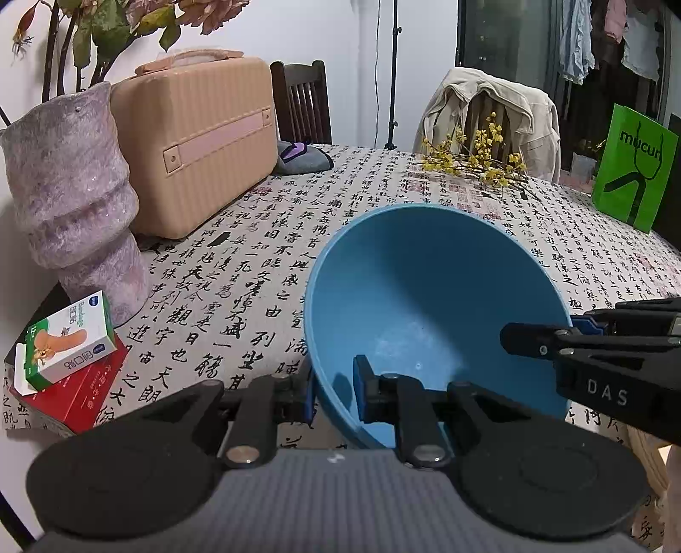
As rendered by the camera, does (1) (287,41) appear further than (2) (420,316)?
Yes

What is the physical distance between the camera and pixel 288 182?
0.59 m

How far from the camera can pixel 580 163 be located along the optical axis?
2812mm

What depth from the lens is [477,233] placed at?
188mm

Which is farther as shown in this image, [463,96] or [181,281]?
[463,96]

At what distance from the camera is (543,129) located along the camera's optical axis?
1.03 metres

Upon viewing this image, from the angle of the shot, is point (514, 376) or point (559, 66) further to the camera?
point (559, 66)

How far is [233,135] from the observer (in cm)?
44.6

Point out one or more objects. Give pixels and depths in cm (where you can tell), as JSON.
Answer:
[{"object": "table", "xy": [264, 238], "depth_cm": 42.8}, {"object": "purple-grey vase", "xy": [72, 200], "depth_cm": 19.8}, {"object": "green bag", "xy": [634, 166]}, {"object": "tan case", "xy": [196, 141], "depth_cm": 37.2}, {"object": "large blue bowl", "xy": [430, 306], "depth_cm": 21.3}]

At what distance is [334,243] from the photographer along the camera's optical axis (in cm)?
15.9

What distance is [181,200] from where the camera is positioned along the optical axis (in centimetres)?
38.2

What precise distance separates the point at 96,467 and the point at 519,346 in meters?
0.20

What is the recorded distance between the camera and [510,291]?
186 mm

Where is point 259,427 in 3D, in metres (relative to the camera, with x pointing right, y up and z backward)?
(-0.019, -0.034, -0.069)

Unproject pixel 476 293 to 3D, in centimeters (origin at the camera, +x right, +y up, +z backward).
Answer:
(9.4, -0.7, -20.1)

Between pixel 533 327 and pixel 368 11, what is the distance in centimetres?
203.5

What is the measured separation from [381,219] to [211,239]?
32.7 cm

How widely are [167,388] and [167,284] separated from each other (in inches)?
6.02
